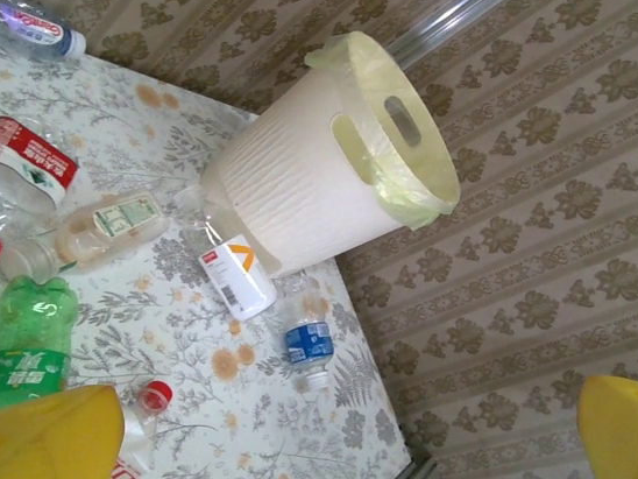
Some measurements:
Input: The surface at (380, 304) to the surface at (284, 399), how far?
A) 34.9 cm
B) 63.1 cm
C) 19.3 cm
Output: A)
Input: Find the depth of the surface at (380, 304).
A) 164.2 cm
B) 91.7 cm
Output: B)
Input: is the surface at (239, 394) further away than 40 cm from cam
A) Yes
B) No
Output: A)
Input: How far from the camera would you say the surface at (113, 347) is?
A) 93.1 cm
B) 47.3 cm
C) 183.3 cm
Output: B)
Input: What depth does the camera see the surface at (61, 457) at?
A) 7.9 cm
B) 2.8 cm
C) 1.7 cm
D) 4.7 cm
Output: A)
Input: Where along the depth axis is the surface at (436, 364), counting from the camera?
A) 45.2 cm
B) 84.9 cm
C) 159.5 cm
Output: B)
